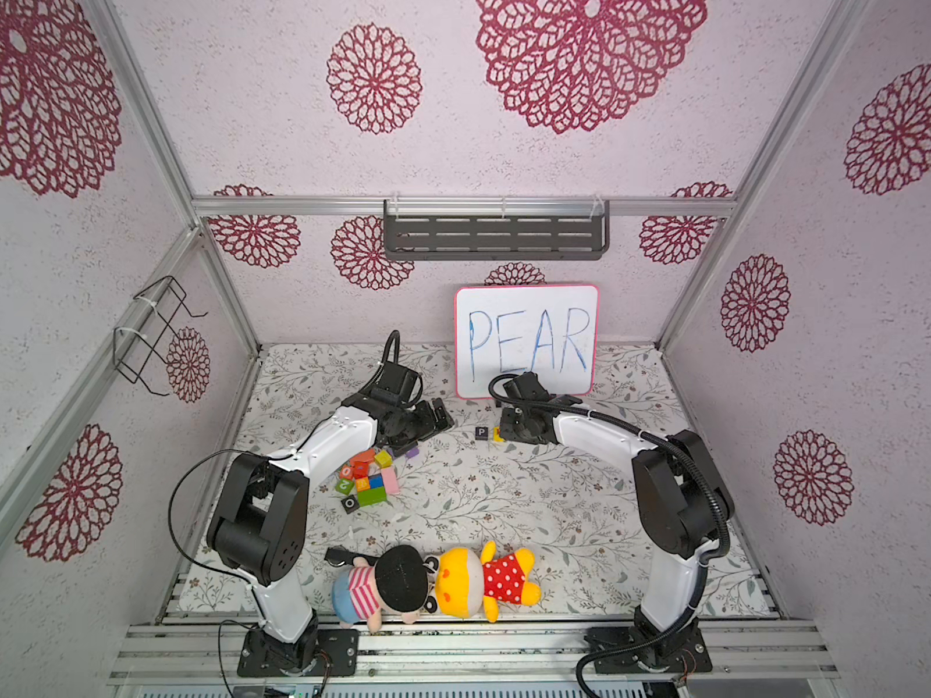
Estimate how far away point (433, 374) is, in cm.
117.3
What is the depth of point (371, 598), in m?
0.755
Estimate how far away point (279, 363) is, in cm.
120.3
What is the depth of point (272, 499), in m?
0.476
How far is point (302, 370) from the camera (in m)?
1.183
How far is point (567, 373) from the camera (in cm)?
108.4
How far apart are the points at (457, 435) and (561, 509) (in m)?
0.288
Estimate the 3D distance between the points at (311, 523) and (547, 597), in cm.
49.6
